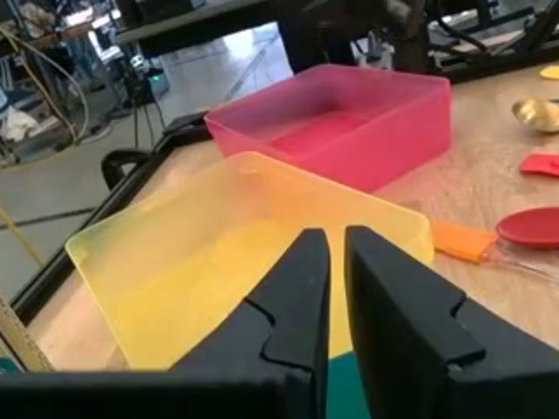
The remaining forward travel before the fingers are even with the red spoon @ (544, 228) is 24.9 centimeters.
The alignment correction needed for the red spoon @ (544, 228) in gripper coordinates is 17.4 centimeters to the right and 12.9 centimeters down.
